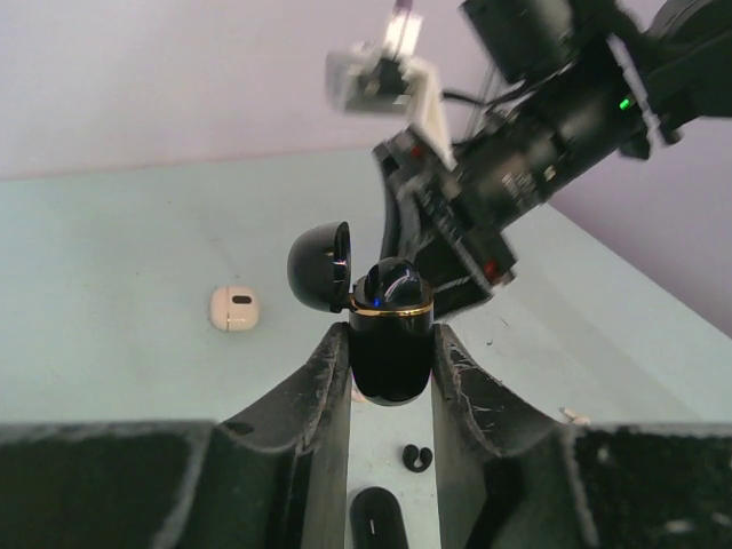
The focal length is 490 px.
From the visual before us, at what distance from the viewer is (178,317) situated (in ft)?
1.64

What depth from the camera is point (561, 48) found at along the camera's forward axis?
24.7 centimetres

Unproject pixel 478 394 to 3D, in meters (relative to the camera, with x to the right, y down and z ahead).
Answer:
(0.021, 0.023, 0.092)

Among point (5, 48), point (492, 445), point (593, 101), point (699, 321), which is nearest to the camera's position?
point (492, 445)

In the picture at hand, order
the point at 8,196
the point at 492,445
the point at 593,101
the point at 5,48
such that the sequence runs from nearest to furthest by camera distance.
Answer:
the point at 492,445
the point at 593,101
the point at 5,48
the point at 8,196

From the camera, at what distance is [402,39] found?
223mm

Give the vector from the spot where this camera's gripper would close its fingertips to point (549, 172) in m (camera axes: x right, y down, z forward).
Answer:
(0.093, -0.075, 0.117)

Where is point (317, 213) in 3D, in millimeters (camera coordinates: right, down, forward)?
(-65, -85, 687)

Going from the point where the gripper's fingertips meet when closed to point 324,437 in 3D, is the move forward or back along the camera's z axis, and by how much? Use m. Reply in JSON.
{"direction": "back", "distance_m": 0.072}

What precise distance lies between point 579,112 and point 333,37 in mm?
551

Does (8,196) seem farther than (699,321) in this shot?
No

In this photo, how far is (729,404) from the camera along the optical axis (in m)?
0.56

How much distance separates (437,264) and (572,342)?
1.221 ft

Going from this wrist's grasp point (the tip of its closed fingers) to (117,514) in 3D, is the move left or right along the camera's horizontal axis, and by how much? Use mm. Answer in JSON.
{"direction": "left", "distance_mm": 25}

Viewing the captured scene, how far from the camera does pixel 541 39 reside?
0.24 meters

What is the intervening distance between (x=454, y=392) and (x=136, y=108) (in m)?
0.67

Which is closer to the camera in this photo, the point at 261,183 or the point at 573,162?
the point at 573,162

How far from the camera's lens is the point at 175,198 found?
648 mm

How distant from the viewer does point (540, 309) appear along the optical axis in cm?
62.3

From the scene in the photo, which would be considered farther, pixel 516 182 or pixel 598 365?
pixel 598 365

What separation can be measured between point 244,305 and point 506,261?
296 millimetres

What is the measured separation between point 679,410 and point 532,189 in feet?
1.41

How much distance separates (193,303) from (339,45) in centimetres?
44.7

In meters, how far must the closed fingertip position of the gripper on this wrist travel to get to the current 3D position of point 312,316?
0.39

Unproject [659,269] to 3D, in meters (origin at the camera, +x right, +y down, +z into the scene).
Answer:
(0.481, -0.009, 0.767)

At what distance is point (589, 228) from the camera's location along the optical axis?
85.1 centimetres

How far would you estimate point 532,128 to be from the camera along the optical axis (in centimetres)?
26.4
